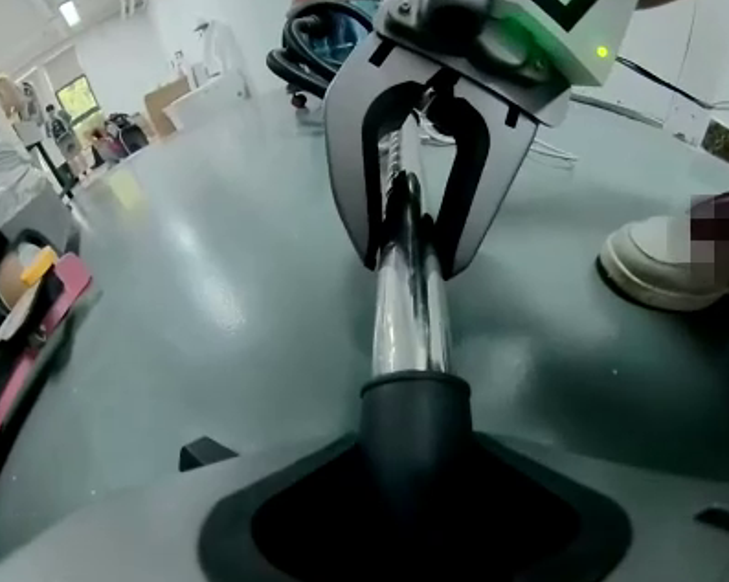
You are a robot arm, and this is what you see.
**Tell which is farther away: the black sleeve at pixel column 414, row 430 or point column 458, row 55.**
point column 458, row 55

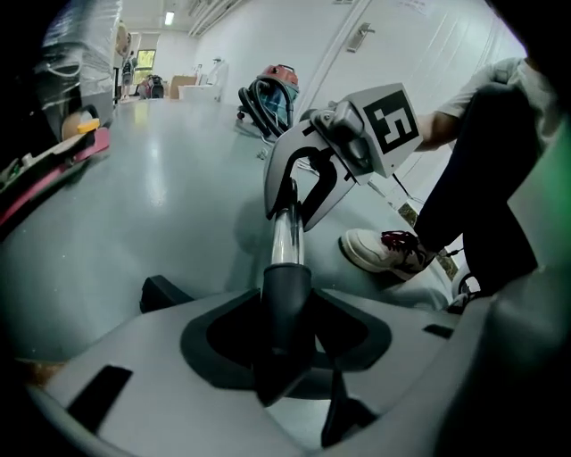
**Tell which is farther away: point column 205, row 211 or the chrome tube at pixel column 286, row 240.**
point column 205, row 211

